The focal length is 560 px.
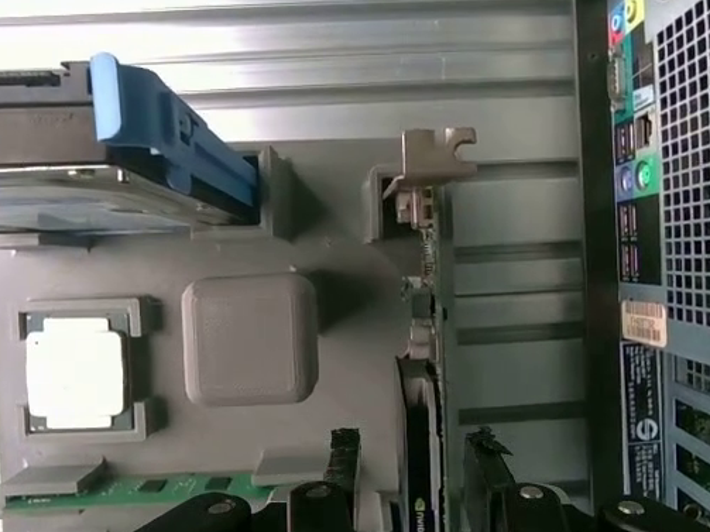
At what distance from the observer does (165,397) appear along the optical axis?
266 millimetres

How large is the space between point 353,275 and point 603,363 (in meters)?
0.12

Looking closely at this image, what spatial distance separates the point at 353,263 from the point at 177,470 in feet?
0.43

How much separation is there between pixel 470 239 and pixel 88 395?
0.19m

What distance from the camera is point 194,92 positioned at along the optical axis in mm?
273

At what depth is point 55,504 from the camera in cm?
24.2

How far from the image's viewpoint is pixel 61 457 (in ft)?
0.88

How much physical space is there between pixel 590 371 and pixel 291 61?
205 mm

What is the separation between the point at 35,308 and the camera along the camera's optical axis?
256 mm

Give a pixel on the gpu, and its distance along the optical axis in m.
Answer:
(424, 525), 0.189 m

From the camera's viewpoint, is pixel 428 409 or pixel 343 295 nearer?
pixel 428 409

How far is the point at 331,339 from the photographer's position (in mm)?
266

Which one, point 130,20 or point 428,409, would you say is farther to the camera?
point 130,20

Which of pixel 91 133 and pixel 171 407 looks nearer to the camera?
pixel 91 133

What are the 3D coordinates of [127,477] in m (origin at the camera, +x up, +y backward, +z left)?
(-0.100, -0.264, 0.106)

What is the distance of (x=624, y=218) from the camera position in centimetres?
23.9

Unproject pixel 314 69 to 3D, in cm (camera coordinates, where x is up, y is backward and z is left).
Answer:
(9.4, -27.0, 1.9)

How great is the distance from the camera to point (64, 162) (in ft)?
0.38
